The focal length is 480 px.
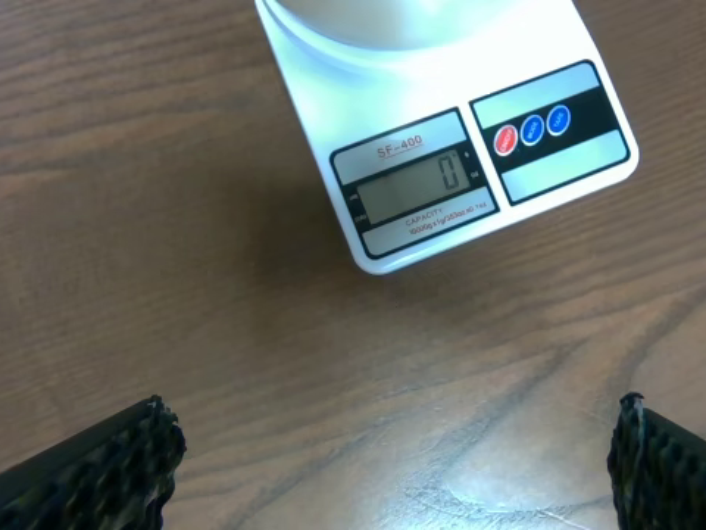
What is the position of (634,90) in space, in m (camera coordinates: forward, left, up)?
(0.244, -0.153, 0.095)

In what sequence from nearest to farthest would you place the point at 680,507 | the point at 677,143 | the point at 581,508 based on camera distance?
the point at 680,507 < the point at 581,508 < the point at 677,143

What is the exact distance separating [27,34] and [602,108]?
309 millimetres

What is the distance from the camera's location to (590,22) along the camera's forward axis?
25.3cm

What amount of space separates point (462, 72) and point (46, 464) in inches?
8.77

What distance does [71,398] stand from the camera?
239 mm

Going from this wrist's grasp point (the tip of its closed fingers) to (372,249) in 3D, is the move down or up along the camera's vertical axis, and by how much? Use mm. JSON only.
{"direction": "up", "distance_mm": 41}

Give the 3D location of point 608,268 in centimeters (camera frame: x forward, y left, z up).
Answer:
(22.9, -12.8, -0.2)

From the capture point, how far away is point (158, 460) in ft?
0.324

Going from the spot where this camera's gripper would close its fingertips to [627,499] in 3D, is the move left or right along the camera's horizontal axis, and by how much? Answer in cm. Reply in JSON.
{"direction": "right", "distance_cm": 4.7}

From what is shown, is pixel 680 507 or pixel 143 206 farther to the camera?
pixel 143 206

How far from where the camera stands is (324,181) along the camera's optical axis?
0.229 metres

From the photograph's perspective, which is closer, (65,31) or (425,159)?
(425,159)

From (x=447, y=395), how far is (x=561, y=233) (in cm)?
9.9

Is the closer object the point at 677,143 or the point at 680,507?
the point at 680,507

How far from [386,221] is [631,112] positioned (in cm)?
14.8

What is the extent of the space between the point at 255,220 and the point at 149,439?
0.164 m

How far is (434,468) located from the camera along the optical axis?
21.9 cm

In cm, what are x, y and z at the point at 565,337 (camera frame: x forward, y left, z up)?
(22.4, -10.4, -3.6)

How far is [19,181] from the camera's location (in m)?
0.262

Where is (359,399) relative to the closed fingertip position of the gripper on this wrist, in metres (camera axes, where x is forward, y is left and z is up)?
(0.133, 0.005, -0.030)

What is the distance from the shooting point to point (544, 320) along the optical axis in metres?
0.227

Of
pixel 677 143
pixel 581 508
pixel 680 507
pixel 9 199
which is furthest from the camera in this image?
pixel 9 199

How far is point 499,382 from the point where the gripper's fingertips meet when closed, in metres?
0.145

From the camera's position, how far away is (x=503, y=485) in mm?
215

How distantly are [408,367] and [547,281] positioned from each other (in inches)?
3.20

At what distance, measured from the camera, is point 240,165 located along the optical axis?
25.4 centimetres
